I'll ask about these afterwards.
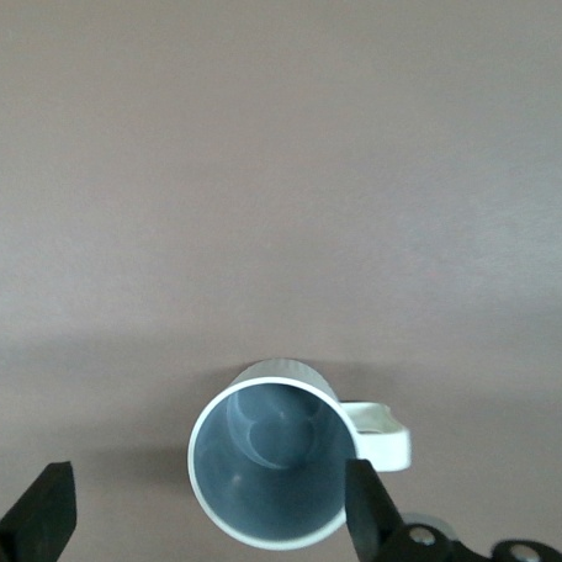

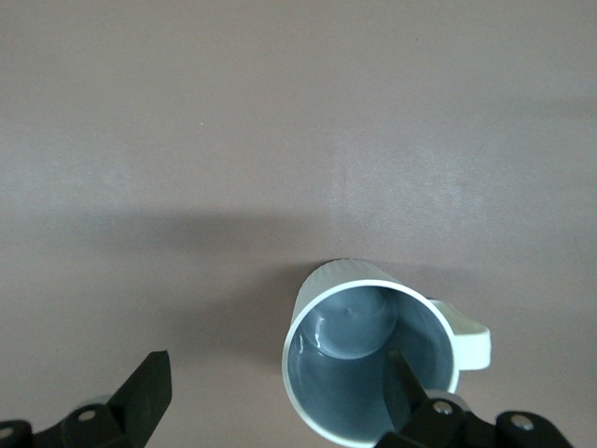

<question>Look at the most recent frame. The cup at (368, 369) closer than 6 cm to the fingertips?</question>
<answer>no</answer>
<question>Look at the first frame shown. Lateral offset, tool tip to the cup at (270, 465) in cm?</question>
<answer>right 2.9 cm</answer>
